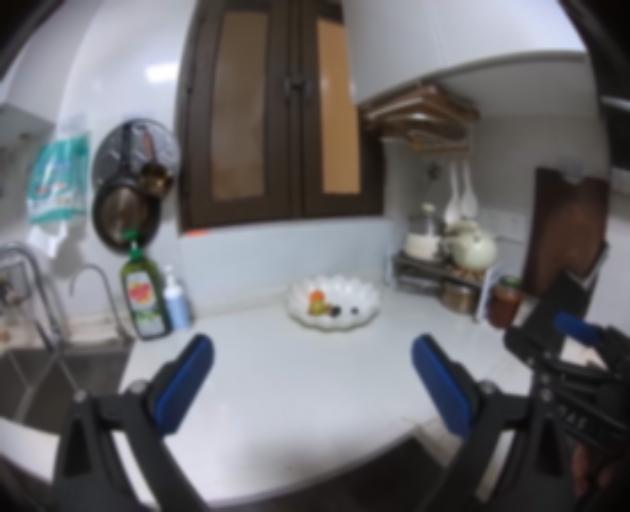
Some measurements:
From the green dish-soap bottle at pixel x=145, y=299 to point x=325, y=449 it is 54 centimetres.
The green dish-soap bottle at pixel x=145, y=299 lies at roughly 52 centimetres from the camera.
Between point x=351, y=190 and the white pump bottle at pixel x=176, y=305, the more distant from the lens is point x=351, y=190.
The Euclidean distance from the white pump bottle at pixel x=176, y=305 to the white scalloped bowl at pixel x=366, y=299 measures 56 centimetres.
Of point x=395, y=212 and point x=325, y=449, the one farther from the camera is point x=395, y=212.
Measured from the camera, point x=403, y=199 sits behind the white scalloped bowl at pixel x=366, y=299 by 17 centimetres.
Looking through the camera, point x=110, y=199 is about 46 centimetres away.
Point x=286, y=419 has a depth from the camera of 36 centimetres.
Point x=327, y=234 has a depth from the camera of 82 centimetres.
